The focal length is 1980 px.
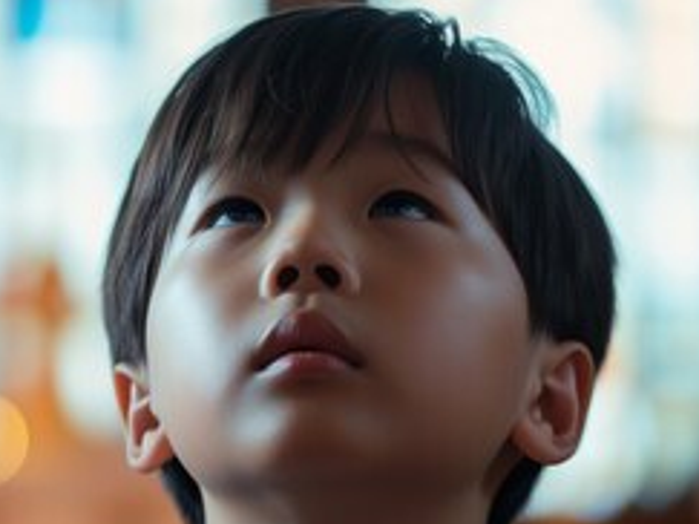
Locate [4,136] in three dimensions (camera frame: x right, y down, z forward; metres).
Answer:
(-1.01, -0.37, 5.78)

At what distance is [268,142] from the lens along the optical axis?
2.49ft

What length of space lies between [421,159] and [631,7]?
547cm

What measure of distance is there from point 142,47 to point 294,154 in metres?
5.19

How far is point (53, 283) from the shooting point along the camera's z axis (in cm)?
569

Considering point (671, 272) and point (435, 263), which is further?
point (671, 272)

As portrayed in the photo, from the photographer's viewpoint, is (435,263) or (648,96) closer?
(435,263)

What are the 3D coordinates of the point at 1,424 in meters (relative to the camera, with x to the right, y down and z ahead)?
(-1.00, 0.47, 5.63)

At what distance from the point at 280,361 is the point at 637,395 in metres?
5.40

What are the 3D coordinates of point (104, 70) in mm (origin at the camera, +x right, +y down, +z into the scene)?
(-724, -569, 5866)

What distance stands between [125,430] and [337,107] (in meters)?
0.18

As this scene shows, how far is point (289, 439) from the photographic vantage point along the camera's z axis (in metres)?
0.70

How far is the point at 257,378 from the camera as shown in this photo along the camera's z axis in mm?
707

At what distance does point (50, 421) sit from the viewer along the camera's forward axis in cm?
560

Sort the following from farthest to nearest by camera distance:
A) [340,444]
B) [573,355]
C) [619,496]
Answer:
[619,496], [573,355], [340,444]

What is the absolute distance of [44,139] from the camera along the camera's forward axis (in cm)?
581

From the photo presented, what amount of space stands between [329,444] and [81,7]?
5.30 metres

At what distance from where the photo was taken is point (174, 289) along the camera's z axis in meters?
0.75

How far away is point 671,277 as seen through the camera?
19.9 ft

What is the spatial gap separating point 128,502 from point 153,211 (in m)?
4.81

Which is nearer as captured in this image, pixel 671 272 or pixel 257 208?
pixel 257 208

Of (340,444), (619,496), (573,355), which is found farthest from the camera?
(619,496)

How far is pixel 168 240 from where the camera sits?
789 mm
